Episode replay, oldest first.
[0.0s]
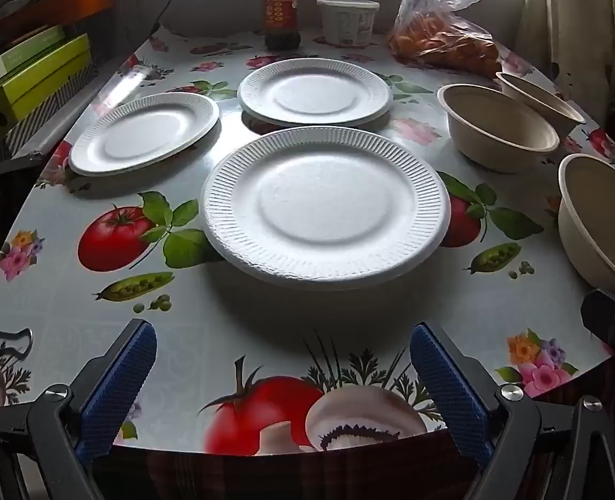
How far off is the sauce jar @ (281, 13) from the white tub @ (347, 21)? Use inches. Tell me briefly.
Close to 4.7 inches.
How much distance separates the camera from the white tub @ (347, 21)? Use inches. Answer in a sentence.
It's about 18.9 inches away.
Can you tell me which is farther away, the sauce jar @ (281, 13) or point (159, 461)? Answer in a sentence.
The sauce jar @ (281, 13), it's more distant.
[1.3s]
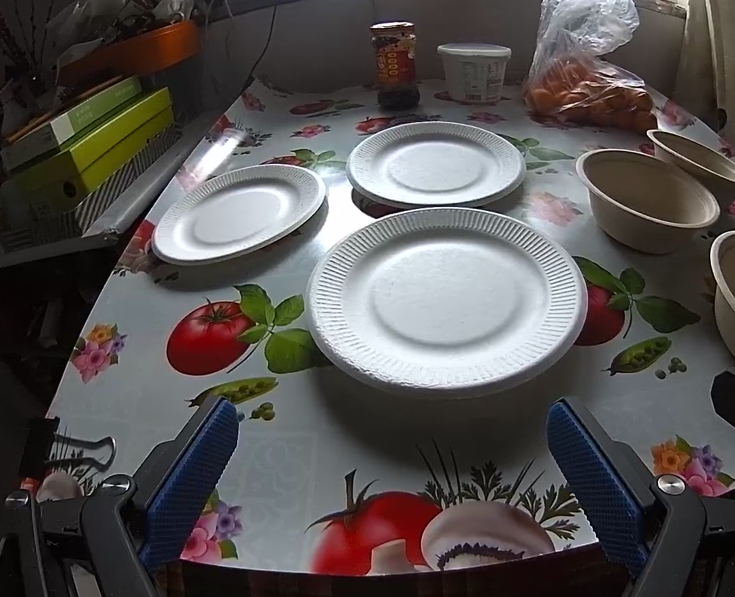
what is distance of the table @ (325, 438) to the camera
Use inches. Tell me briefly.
Depth: 7.8 inches.
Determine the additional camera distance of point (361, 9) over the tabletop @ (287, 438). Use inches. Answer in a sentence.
Point (361, 9) is 17.1 inches farther back.
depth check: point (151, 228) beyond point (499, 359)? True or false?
True
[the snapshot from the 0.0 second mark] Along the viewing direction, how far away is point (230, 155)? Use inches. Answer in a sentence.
That's 10.0 inches.
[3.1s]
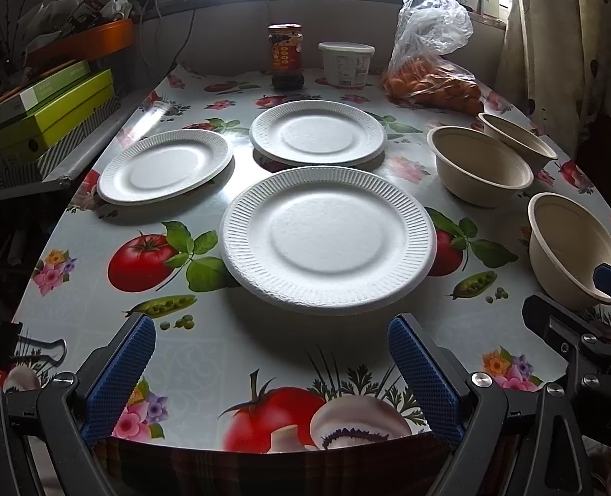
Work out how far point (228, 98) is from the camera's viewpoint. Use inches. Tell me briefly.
Depth: 20.4 inches.
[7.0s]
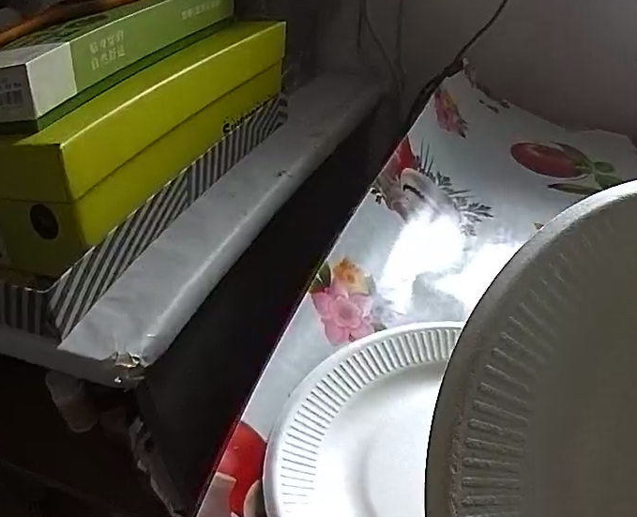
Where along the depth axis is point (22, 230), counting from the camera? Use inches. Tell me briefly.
About 13.7 inches from the camera.
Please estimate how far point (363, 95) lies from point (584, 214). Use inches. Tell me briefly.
approx 20.7 inches
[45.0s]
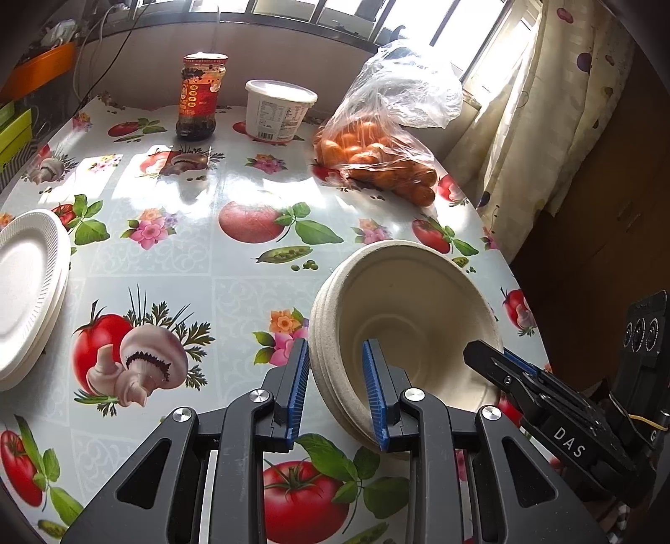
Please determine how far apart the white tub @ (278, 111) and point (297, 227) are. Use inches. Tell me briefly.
Close to 8.1 inches.
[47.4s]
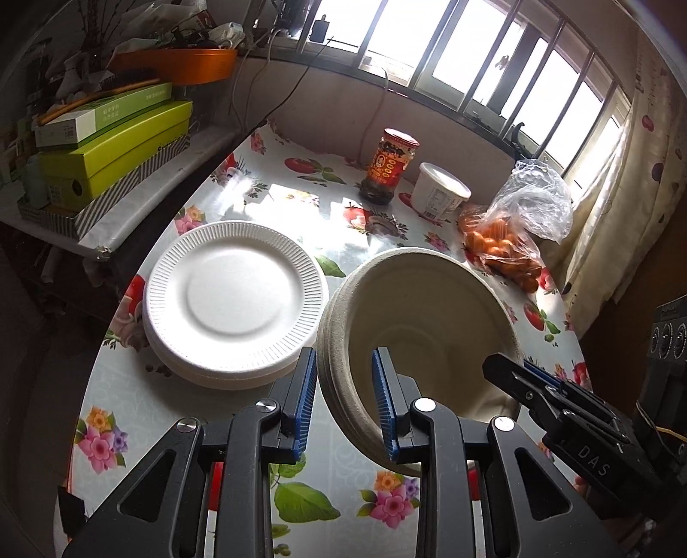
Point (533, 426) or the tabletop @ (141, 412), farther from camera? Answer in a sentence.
It's point (533, 426).
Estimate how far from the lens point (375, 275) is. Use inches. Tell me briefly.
Roughly 5.9 inches from the viewpoint.
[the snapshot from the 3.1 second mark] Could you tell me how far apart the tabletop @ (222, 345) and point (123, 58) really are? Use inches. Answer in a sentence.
I get 31.0 inches.
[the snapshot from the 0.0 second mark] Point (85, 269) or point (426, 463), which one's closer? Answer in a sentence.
That's point (426, 463).
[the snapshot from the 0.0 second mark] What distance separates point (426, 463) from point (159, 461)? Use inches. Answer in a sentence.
The distance is about 5.0 inches.
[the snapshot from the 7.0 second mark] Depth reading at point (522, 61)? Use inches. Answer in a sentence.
Its depth is about 23.4 inches.
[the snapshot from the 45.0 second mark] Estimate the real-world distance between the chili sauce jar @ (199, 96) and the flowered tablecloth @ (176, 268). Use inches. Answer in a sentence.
They're about 10.2 inches apart.
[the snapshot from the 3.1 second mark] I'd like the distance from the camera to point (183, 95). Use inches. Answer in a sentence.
It's roughly 21.1 inches from the lens.
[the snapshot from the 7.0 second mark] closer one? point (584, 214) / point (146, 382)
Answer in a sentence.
I'd say point (584, 214).
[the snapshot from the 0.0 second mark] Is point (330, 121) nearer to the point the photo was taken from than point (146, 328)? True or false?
False
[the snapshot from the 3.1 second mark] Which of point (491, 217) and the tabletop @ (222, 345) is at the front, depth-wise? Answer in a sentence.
The tabletop @ (222, 345) is nearer.
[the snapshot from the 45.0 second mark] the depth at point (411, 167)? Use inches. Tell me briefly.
Maybe 13.8 inches.
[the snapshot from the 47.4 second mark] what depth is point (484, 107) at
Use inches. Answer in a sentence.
It's about 20.8 inches away.
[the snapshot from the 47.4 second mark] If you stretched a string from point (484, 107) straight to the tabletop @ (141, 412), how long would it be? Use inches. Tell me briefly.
Best guess: 35.8 inches.
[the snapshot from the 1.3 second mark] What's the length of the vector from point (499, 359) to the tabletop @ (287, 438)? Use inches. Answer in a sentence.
The distance is about 4.7 inches.
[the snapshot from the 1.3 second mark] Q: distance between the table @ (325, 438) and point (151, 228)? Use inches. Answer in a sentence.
I'd say 11.7 inches.
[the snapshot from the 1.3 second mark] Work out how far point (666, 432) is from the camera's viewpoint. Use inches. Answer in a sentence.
I'd estimate 6.3 inches.
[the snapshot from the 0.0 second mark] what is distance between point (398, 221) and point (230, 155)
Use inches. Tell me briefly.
~5.6 inches
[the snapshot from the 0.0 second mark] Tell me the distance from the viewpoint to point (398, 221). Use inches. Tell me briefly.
Approximately 8.5 inches.
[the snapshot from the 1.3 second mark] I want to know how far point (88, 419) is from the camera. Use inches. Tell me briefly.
About 8.5 inches from the camera.
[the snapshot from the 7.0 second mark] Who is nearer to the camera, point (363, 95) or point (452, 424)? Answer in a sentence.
Point (452, 424) is closest.
